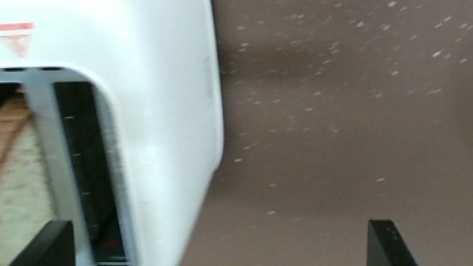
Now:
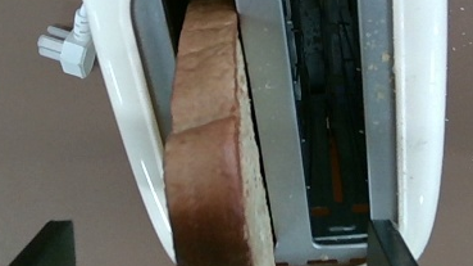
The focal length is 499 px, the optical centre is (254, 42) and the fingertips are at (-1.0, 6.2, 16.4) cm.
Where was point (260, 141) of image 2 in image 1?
[55, 192]
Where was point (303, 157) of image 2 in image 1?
[83, 205]
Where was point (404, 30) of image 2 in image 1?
[124, 131]
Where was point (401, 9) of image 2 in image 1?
[120, 119]
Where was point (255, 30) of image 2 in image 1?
[42, 121]
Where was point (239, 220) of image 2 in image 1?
out of view
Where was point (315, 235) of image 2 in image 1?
[98, 260]
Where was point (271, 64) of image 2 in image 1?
[52, 143]
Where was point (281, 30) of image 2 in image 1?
[57, 123]
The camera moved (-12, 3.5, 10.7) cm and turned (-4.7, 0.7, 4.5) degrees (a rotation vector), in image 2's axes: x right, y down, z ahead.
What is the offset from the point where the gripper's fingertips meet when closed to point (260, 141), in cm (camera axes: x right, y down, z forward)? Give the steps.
Match in image 1: (55, 192)
Lens distortion: small
With the camera's turn undone = (55, 192) rotated by (4.7, -0.7, -4.5) degrees = (63, 164)
Shift in x = 63 - 260 = -197 px
Pixels from centre = 63 - 254 = -191 px
Depth = (focal length * move right - pixels from centre * move ahead) / shift = (499 * (-12) - (-191) * 10.7) / (-197) = (-5988 - (-2043.7)) / (-197) = -3944.3 / (-197) = 20.0 cm
Right of the camera = (x - centre x) * depth / focal length = (260 - 254) * 20.0 / 499 = 0.2 cm
Down from the camera = (y - centre y) * depth / focal length = (141 - 42) * 20.0 / 499 = 4.0 cm
Offset = (right, down, depth) - fingertips = (0.2, 4.0, 20.0) - (-1.0, 6.2, 16.4) = (1.2, -2.2, 3.6) cm
Would closing now pinch that exact spot? no
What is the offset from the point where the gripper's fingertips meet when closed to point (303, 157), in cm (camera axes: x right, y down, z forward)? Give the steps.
Match in image 1: (83, 205)
Lens distortion: small
With the camera's turn undone = (83, 205) rotated by (4.7, -0.7, -4.5) degrees = (92, 174)
Shift in x = 92 - 303 = -211 px
Pixels from centre = 92 - 254 = -162 px
Depth = (focal length * move right - pixels from centre * move ahead) / shift = (499 * (-12) - (-162) * 10.7) / (-211) = (-5988 - (-1733.4)) / (-211) = -4254.6 / (-211) = 20.2 cm
Right of the camera = (x - centre x) * depth / focal length = (303 - 254) * 20.2 / 499 = 2.0 cm
Down from the camera = (y - centre y) * depth / focal length = (157 - 42) * 20.2 / 499 = 4.7 cm
Offset = (right, down, depth) - fingertips = (2.0, 4.7, 20.2) - (-1.0, 6.2, 16.4) = (3.0, -1.5, 3.8) cm
Would closing now pinch that exact spot? no
